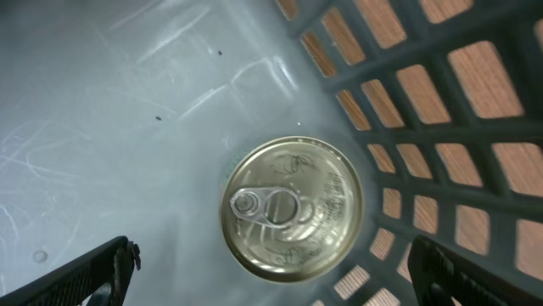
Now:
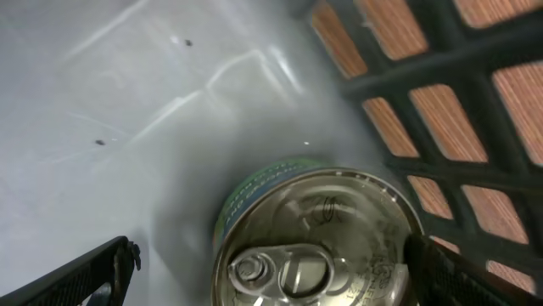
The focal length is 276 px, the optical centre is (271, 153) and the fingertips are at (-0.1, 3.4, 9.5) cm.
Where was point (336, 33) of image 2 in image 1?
[318, 48]
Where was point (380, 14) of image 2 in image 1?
[341, 38]
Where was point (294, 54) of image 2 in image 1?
[291, 62]
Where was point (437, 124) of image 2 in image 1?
[377, 104]
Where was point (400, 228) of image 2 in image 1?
[345, 178]
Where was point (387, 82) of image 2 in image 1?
[347, 79]
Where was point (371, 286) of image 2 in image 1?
[327, 218]
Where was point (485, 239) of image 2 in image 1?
[412, 181]
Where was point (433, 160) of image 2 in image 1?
[378, 130]
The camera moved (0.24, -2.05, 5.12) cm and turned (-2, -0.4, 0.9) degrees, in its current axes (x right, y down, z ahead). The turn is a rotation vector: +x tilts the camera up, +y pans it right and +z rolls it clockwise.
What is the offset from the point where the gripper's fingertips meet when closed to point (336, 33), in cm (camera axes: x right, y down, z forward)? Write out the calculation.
Match in image 1: (318, 48)
Lens distortion: small
With the camera's turn undone = (318, 48) rotated by (2, 0.4, -0.9) degrees = (319, 36)
Shift in x = 319 - 336 = -17 px
Pixels from centre = 319 - 271 = 48 px
Depth = (focal length * move right - pixels from centre * move ahead) / shift = (276 * 0.24 - 48 * 5.12) / (-17) = (66.24 - 245.76) / (-17) = -179.52 / (-17) = 10.6 cm
Right of the camera = (x - centre x) * depth / focal length = (336 - 271) * 10.6 / 276 = 2.5 cm
Down from the camera = (y - centre y) * depth / focal length = (33 - 153) * 10.6 / 276 = -4.6 cm
Offset = (right, down, depth) - fingertips = (2.5, -4.6, 10.6) - (-0.1, 3.4, 9.5) = (2.6, -8.0, 1.1) cm
Between the fingers? no
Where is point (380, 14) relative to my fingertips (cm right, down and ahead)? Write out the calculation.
Match in image 1: (341, 38)
Lens distortion: small
With the camera's turn undone = (341, 38) rotated by (2, 0.4, -0.9) degrees = (342, 25)
Shift in x = 342 - 380 = -38 px
Pixels from centre = 342 - 271 = 71 px
Depth = (focal length * move right - pixels from centre * move ahead) / shift = (276 * 0.24 - 71 * 5.12) / (-38) = (66.24 - 363.52) / (-38) = -297.28 / (-38) = 7.8 cm
Right of the camera = (x - centre x) * depth / focal length = (380 - 271) * 7.8 / 276 = 3.1 cm
Down from the camera = (y - centre y) * depth / focal length = (14 - 153) * 7.8 / 276 = -3.9 cm
Offset = (right, down, depth) - fingertips = (3.1, -3.9, 7.8) - (-0.1, 3.4, 9.5) = (3.2, -7.3, -1.7) cm
Between the fingers? no
